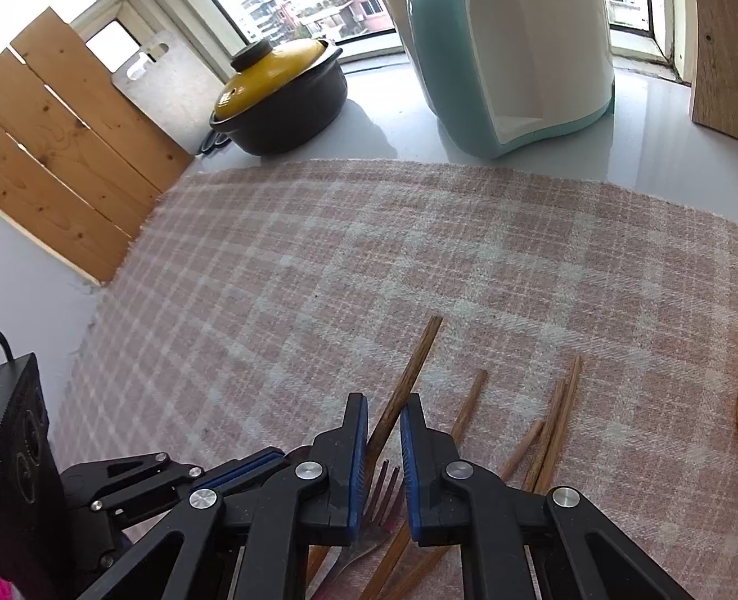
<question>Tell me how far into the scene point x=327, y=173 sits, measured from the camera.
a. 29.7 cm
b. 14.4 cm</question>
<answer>a</answer>
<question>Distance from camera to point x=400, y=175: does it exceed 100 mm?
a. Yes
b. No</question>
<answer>a</answer>
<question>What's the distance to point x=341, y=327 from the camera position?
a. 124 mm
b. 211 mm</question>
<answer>b</answer>
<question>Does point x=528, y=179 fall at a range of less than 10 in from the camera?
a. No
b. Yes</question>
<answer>b</answer>
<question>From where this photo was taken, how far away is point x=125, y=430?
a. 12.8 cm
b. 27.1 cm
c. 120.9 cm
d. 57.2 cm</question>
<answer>b</answer>
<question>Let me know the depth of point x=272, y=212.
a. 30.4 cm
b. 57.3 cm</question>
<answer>a</answer>
